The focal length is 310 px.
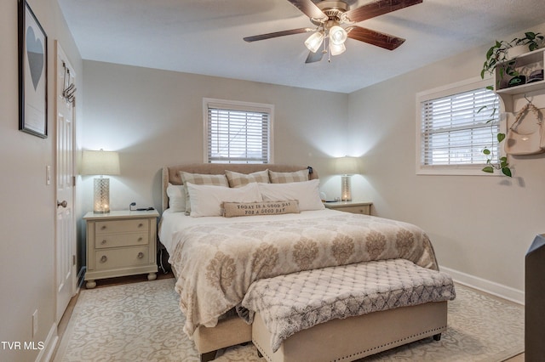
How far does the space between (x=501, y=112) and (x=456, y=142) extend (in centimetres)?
59

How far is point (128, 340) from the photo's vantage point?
7.28 feet

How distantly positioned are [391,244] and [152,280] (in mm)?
2584

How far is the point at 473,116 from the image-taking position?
3.36 m

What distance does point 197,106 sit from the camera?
418 centimetres

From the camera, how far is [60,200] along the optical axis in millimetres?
2441

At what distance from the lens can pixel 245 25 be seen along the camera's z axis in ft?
9.15

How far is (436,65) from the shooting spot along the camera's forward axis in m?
3.68

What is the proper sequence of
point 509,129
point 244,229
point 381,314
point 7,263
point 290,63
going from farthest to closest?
point 290,63 → point 509,129 → point 244,229 → point 381,314 → point 7,263

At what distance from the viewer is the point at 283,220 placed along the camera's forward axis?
116 inches

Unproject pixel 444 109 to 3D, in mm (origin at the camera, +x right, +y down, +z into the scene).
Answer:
(2026, -845, 3658)

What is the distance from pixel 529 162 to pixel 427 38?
149 centimetres

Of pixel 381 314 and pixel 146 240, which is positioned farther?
pixel 146 240

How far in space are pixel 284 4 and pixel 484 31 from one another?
6.29 ft

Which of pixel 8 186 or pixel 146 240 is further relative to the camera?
pixel 146 240

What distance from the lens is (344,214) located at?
3.38m

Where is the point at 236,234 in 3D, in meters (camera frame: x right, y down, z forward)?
(-0.26, 0.39, 2.25)

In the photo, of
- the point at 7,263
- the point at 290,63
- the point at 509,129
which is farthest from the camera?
the point at 290,63

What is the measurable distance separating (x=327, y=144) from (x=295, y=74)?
52.9 inches

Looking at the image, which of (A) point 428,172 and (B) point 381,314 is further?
(A) point 428,172

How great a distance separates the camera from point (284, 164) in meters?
4.66

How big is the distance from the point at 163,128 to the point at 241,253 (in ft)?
8.51

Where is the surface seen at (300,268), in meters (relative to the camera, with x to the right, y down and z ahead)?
(0.19, 0.61, 2.18)
